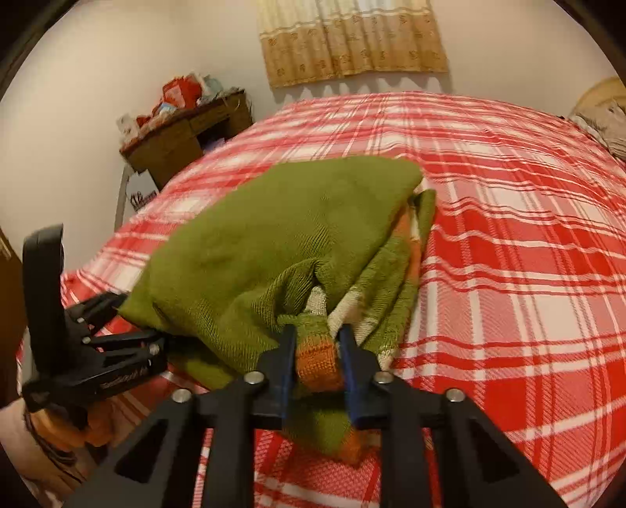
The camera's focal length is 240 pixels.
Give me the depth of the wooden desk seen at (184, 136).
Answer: 1315 mm
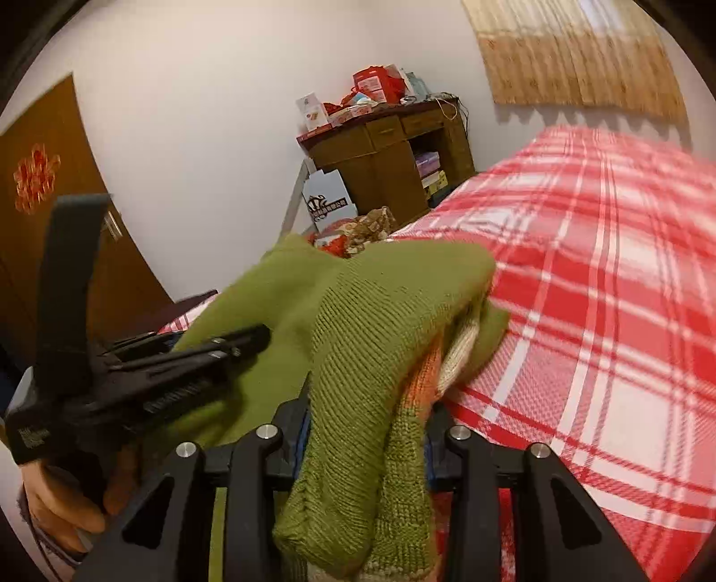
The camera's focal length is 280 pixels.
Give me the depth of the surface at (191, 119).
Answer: 992 mm
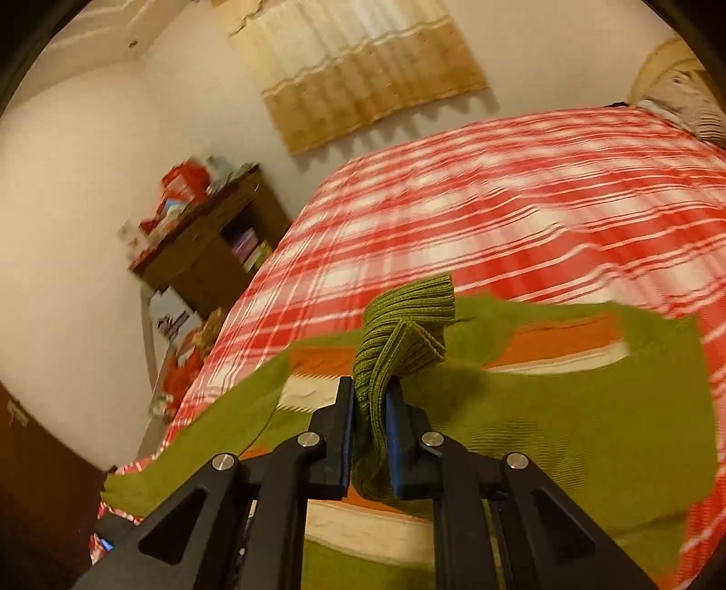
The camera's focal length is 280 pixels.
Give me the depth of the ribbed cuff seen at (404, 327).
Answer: 108 mm
